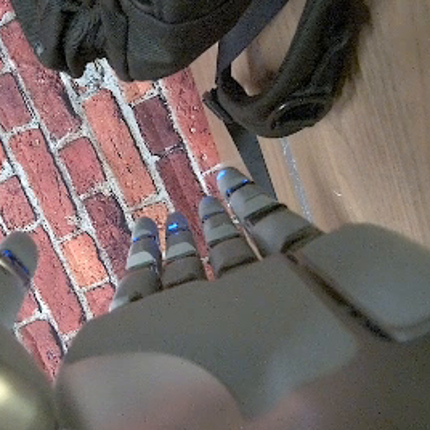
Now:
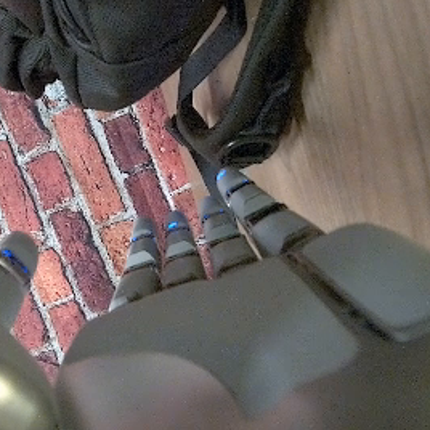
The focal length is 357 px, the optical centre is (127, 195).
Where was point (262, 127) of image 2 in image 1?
[316, 87]
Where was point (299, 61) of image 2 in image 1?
[355, 16]
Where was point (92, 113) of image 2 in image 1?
[123, 95]
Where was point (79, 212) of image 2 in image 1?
[111, 196]
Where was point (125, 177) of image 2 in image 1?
[156, 159]
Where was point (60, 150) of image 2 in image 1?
[91, 135]
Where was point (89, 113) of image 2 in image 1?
[119, 96]
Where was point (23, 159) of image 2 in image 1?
[55, 146]
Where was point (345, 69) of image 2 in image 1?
[410, 17]
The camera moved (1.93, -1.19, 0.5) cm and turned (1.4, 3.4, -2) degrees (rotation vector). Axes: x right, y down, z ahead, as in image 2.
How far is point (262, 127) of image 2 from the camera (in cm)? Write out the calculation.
Same point in image 1: (316, 87)
Lens distortion: small, but non-square pixels can throw off triangulation
Depth by eye ≈ 20.1 cm
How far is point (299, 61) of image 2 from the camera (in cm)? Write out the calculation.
Same point in image 1: (355, 16)
Lens distortion: small, but non-square pixels can throw off triangulation
Depth by eye ≈ 19.2 cm
